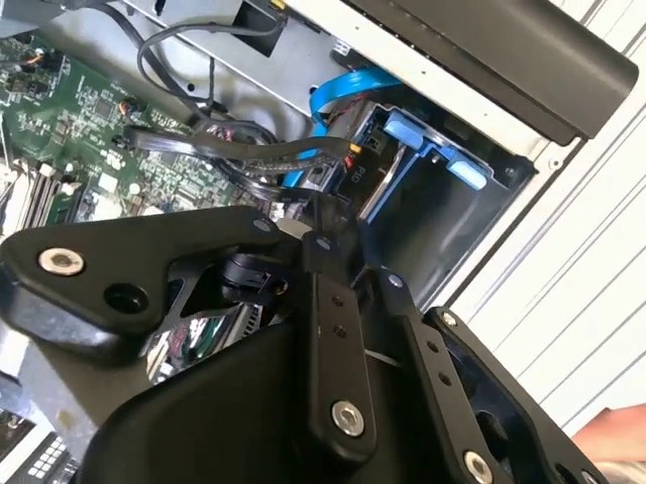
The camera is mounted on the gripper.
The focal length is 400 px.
Operator: From this vantage point, how far off is the surface at (485,50) (centimeters)? Tell me briefly.
Robot: I'd say 13.9 cm.
Operator: From where this photo was taken, how far away is the surface at (58,286) (centimeters)? Tell me briefly.
Robot: The depth is 6.5 cm.
Operator: Estimate, in the real 3D scene, the distance from the surface at (485,50) to the surface at (472,459). Answer in centimeters. Tell me briefly.
Robot: approx 13.0 cm
Operator: How far is the surface at (188,218) away from the surface at (110,315) (centimeters)? Tell me briefly.
Robot: I get 3.8 cm.
Operator: The surface at (58,286) from the surface at (200,386), distance (centimeters)? Tell me briefly.
Robot: Roughly 2.9 cm.
Operator: Depth estimate for the surface at (188,218), please. Answer in centimeters. Tell me briefly.
Robot: Roughly 9.9 cm from the viewpoint.
Operator: Could you estimate how far the surface at (110,315) is from the camera (centimeters)? Tell me briefly.
Robot: It's about 6.6 cm away.
Operator: Depth reading at the surface at (138,464) (centimeters)? Tell me briefly.
Robot: Somewhere near 5.2 cm.
